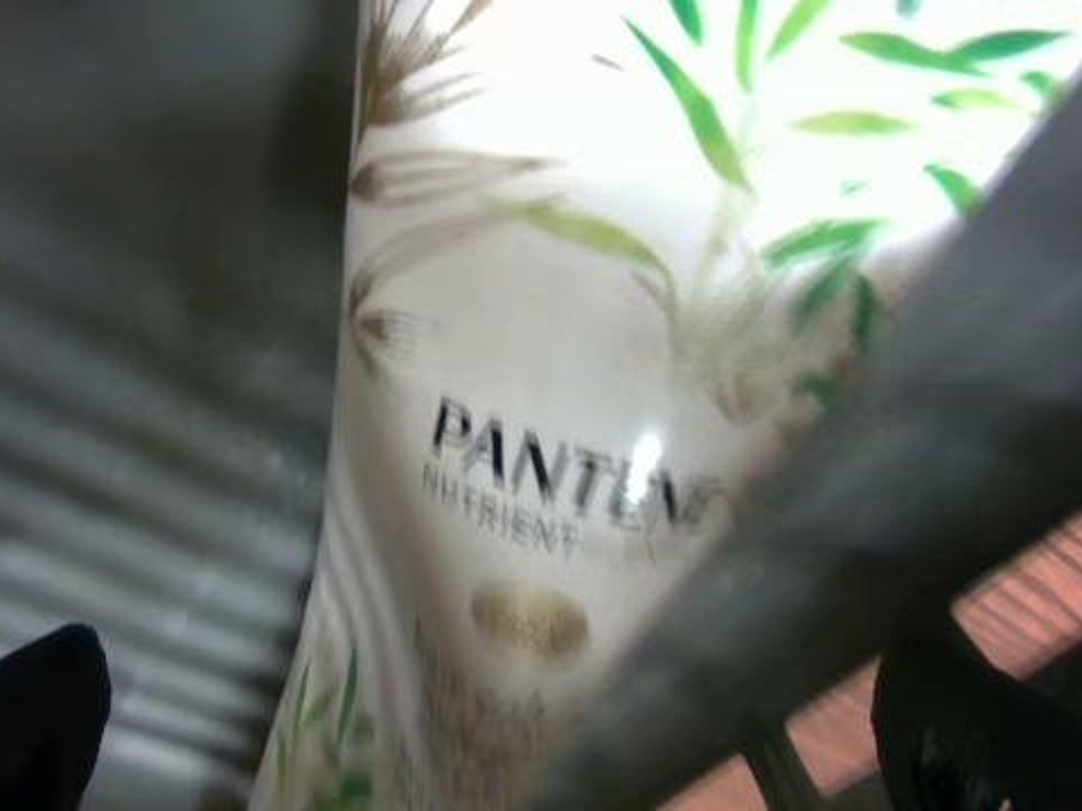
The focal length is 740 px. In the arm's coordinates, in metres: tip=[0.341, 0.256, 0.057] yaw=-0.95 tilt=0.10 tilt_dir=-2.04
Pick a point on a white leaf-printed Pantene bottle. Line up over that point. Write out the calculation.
White leaf-printed Pantene bottle: at (663, 179)
Going straight down, the gripper lands at: (471, 665)
Error right in the picture ~ 0.018 m
Error up in the picture ~ 0.062 m
Picture right, in the arm's axes = (cos(yaw), sin(yaw)) = (cos(-0.95), sin(-0.95)) = (0.582, -0.813)
Picture up, in the arm's axes = (-sin(yaw), cos(yaw)) = (0.813, 0.582)
Move = error right * picture right + error up * picture up = 0.018 * (0.582, -0.813) + 0.062 * (0.813, 0.582) = (0.061, 0.021) m
Goal = tip + move = (0.341, 0.256) + (0.061, 0.021) = (0.402, 0.277) m
Length of the move = sqrt(0.061**2 + 0.021**2) = 0.065 m
Lined up to begin with (within 0.02 m)? 0.065 >= 0.02, so no
